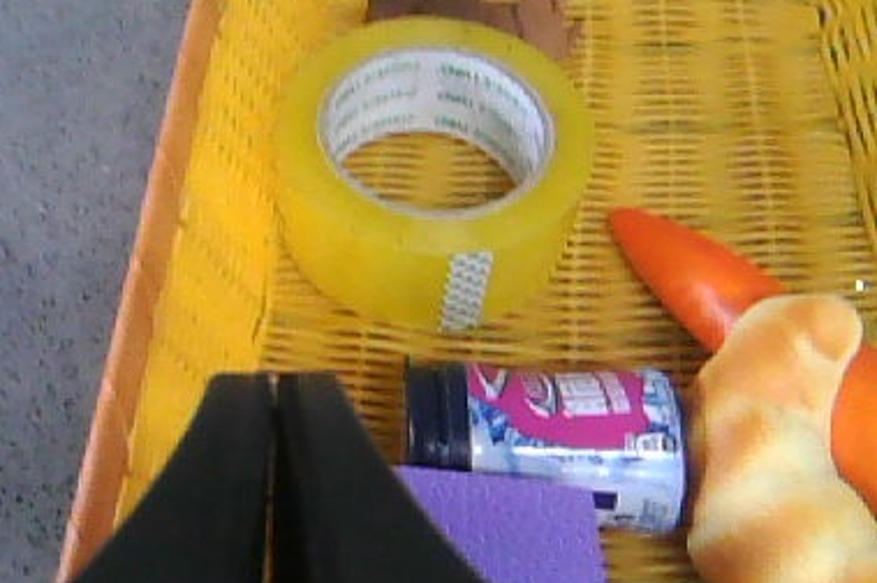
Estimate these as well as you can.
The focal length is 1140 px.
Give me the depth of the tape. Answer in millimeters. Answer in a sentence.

The camera's distance to the tape comes out to 374mm.

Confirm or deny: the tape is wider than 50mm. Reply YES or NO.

YES

